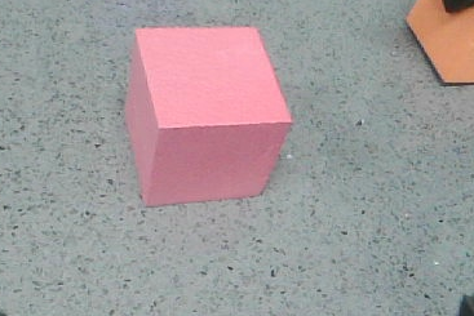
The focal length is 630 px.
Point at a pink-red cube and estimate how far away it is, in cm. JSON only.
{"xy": [207, 111], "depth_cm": 26.7}
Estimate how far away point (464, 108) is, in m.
0.387
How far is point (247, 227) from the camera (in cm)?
30.7
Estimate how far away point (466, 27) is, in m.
0.368
